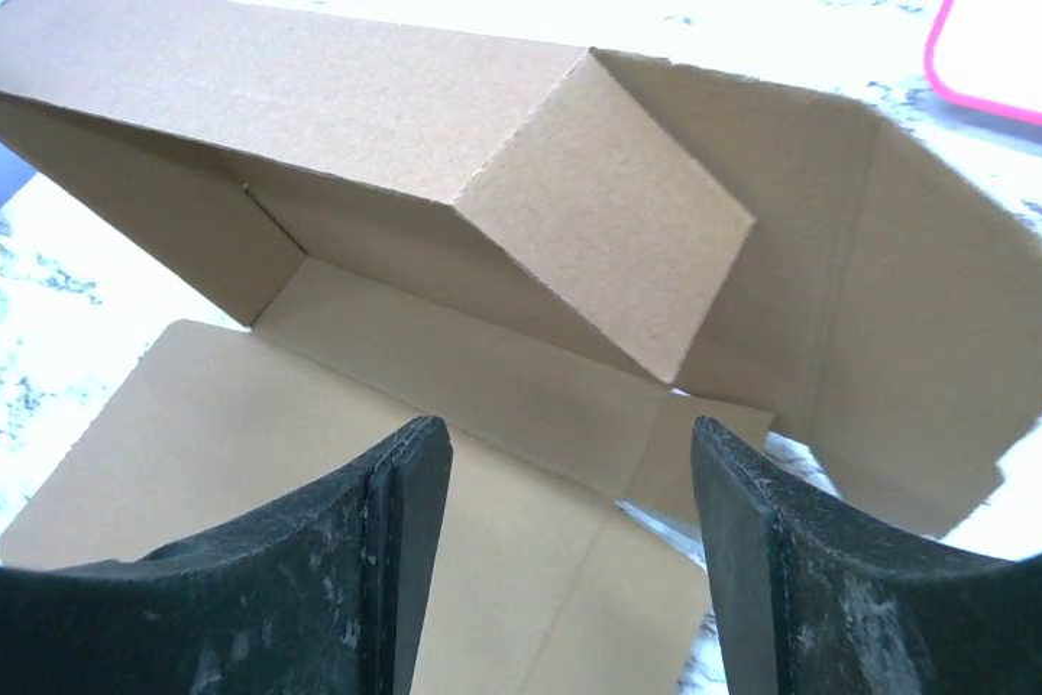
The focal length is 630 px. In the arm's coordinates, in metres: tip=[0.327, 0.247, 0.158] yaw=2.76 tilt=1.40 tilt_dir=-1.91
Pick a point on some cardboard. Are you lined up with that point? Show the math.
Cardboard: at (520, 232)
Going straight down, the gripper lands at: (649, 556)
Gap right in the picture ≈ 0.000 m
Gap up in the picture ≈ 0.027 m
Picture right, in the arm's axes = (cos(yaw), sin(yaw)) = (cos(2.76), sin(2.76)) = (-0.928, 0.372)
Picture up, in the arm's axes = (-sin(yaw), cos(yaw)) = (-0.372, -0.928)
Move = gap right * picture right + gap up * picture up = 0.000 * (-0.928, 0.372) + 0.027 * (-0.372, -0.928) = (-0.010, -0.025) m
Target = tip + move = (0.327, 0.247) + (-0.010, -0.025) = (0.317, 0.222) m
Distance to move = sqrt((-0.010)^2 + (-0.025)^2) = 0.027 m
Lined up (within 0.02 m)? 0.027 >= 0.02, so no
